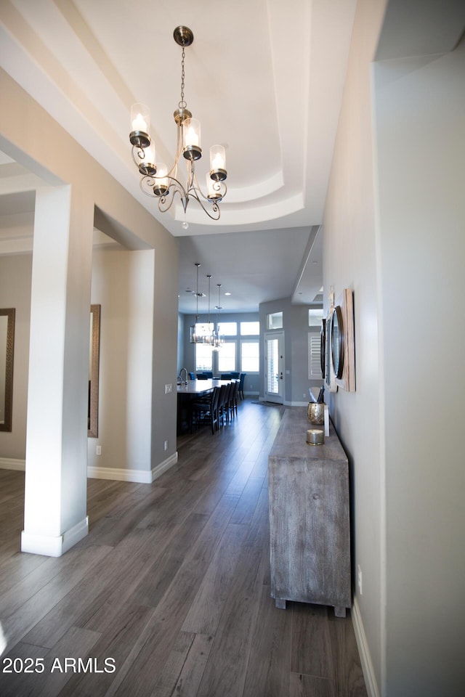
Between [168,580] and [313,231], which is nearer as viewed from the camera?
[168,580]

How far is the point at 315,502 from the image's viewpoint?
1.83m

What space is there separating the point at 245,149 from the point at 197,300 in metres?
7.74

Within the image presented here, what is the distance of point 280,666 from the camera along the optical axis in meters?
1.52

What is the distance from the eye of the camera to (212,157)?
216 centimetres

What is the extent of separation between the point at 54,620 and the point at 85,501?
961 mm

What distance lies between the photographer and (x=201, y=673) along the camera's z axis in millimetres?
1480

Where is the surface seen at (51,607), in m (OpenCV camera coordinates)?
(-1.05, 1.49, 1.89)

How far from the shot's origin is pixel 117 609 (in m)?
1.88

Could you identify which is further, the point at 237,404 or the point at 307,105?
the point at 237,404

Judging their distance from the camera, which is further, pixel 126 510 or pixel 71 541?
pixel 126 510

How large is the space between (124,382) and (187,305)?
26.2ft

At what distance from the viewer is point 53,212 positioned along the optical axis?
2529 mm

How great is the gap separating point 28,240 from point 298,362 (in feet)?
25.1

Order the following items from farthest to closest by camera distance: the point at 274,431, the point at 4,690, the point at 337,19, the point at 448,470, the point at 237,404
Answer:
the point at 237,404, the point at 274,431, the point at 337,19, the point at 4,690, the point at 448,470

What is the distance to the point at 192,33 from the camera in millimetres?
1977

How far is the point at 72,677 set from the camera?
1.47 metres

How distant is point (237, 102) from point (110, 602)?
11.7 ft

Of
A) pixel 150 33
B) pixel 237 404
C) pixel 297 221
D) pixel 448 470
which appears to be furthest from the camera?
pixel 237 404

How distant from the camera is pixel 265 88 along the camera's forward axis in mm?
2438

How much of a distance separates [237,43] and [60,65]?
3.84 feet

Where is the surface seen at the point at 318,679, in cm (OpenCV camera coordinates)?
(38, 147, 146)

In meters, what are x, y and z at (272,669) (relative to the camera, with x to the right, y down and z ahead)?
(0.19, 1.48, 1.51)
